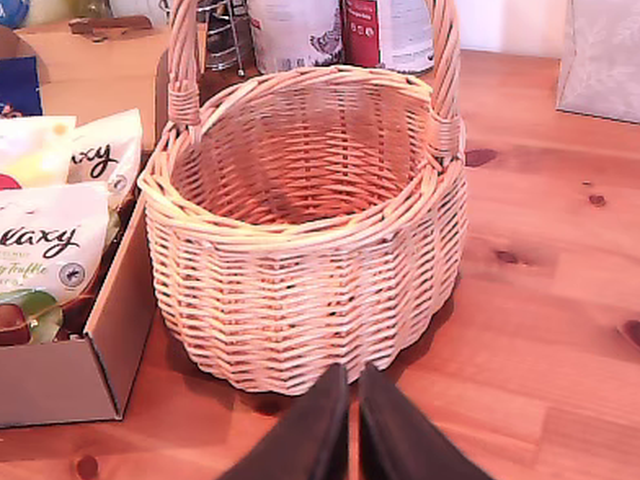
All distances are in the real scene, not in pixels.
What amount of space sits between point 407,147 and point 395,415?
17.12 inches

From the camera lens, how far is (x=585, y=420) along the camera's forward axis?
40.2 centimetres

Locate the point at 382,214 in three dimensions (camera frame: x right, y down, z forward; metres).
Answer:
(0.031, -0.013, 0.365)

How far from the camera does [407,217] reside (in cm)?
36.4

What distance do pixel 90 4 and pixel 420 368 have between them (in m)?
0.657

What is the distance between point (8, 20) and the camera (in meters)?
0.872

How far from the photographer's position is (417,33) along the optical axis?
739 millimetres

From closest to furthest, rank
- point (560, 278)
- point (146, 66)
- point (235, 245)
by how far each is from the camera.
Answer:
point (235, 245), point (560, 278), point (146, 66)

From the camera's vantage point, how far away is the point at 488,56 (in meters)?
0.793

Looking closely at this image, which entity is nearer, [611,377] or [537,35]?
[611,377]

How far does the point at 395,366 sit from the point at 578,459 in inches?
4.52

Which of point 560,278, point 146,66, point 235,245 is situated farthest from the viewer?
point 146,66

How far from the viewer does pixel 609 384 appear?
421mm

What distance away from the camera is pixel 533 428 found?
402mm

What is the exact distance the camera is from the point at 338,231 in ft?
1.168

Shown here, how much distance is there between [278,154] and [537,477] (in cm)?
28.4

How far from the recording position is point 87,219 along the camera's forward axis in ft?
1.512

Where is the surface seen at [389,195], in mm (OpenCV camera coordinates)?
(53, -34, 558)

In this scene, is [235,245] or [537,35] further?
[537,35]

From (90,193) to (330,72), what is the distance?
0.591ft

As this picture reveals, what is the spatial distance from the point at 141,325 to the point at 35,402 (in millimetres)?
78

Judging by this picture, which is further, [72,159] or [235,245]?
[72,159]

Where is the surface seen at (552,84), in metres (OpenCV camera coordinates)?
(0.231, -0.155, 0.726)
